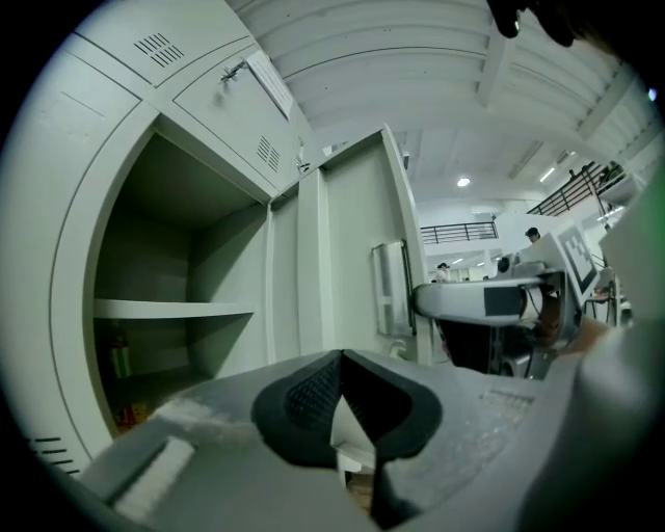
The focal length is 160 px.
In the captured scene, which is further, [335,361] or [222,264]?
[222,264]

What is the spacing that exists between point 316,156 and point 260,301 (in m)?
0.59

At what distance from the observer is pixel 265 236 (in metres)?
0.31

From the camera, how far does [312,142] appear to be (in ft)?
1.69

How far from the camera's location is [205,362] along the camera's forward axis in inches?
12.89

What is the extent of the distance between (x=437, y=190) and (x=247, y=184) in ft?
20.08

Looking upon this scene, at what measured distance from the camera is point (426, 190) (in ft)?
15.05

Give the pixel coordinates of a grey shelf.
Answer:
[171,309]

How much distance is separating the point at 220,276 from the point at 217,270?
0.02 m

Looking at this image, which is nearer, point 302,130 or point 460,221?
point 302,130

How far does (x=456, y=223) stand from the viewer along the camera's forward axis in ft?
14.99

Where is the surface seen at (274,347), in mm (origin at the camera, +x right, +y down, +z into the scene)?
(-108, 137, 250)

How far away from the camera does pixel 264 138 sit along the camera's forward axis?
10.15 inches

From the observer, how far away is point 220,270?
0.34 m

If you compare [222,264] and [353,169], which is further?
[222,264]

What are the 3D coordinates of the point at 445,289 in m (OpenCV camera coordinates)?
(0.071, 0.013, 0.089)

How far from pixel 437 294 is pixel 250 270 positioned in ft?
1.07

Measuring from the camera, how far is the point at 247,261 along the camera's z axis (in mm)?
314
